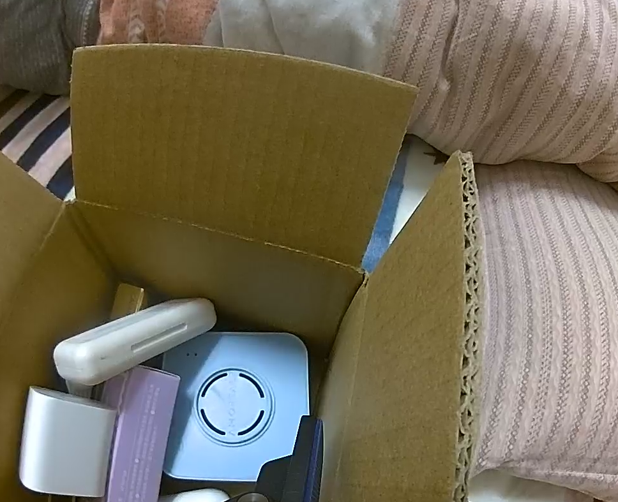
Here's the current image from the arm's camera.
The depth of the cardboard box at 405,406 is 7.4 cm.
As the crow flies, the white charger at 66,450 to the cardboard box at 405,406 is 14.5 cm.
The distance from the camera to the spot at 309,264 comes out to 15.6 cm.
